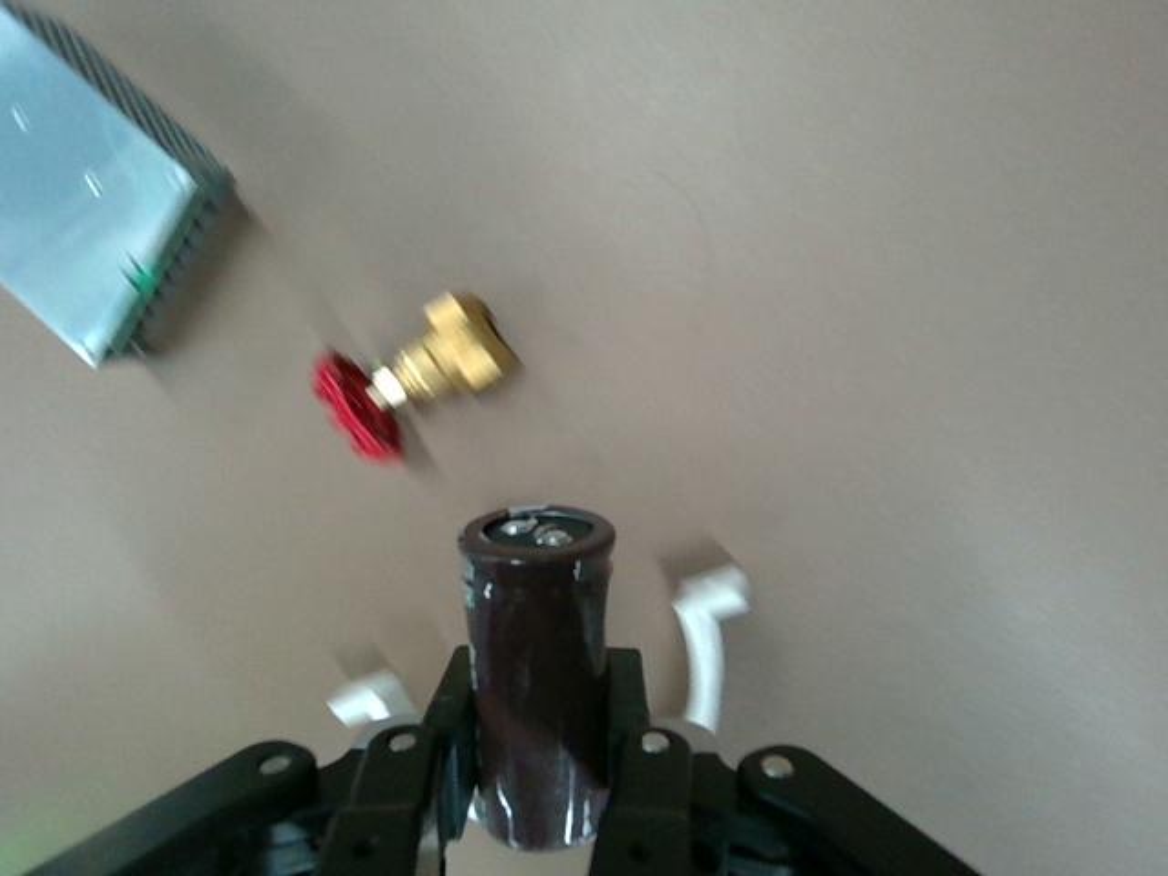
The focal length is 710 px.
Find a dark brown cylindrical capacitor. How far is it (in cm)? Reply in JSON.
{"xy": [535, 656], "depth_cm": 12.9}
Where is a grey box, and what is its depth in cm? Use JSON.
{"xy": [92, 238], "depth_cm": 29.3}
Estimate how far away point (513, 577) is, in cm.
12.6
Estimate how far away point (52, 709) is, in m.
0.401
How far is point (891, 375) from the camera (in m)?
0.274
